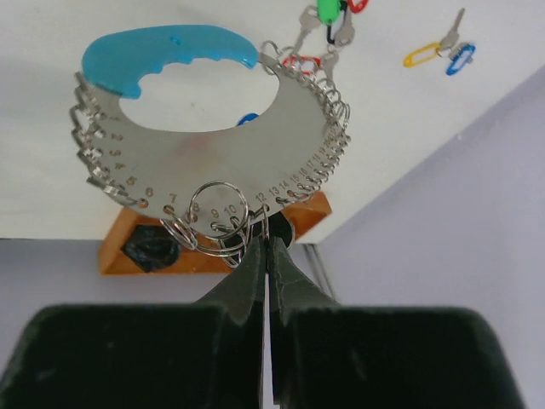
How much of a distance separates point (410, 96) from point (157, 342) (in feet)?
1.776

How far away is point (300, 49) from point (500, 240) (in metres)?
0.491

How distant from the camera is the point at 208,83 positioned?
36.9 cm

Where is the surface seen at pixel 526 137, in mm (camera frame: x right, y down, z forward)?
(436, -116, 563)

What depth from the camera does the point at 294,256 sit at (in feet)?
2.942

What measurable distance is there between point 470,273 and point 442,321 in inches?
27.25

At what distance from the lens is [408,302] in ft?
2.327

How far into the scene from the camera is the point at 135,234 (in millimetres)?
482

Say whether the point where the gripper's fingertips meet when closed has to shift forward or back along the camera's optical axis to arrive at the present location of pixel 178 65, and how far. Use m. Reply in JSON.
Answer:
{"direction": "forward", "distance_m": 0.191}

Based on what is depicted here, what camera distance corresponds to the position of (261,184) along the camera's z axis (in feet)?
0.509

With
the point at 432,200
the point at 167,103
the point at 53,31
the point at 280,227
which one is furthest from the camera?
the point at 432,200

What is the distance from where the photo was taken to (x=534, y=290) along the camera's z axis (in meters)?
0.540

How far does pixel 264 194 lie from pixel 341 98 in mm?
347

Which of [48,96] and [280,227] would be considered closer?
[280,227]

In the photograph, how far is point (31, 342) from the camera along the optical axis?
3.3cm

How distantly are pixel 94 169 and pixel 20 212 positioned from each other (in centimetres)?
43.5

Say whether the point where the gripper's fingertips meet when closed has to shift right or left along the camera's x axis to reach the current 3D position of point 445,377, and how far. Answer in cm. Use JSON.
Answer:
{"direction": "right", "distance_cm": 1.8}

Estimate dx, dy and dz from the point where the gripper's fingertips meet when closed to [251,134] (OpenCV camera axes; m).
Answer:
(-0.009, -0.054, 0.024)

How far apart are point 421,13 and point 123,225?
1.579 ft

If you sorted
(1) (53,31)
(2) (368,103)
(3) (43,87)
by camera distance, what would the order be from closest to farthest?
(1) (53,31)
(3) (43,87)
(2) (368,103)

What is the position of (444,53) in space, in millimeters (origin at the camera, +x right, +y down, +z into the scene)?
(229, -203, 438)

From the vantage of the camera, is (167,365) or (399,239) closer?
(167,365)

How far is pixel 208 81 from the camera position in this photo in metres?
0.368

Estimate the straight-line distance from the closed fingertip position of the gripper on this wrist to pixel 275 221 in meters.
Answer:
0.011

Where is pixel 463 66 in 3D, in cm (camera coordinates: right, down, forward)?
(27.3, -19.8, 46.9)

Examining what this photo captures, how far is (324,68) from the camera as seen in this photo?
401 millimetres

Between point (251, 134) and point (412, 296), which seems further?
point (412, 296)
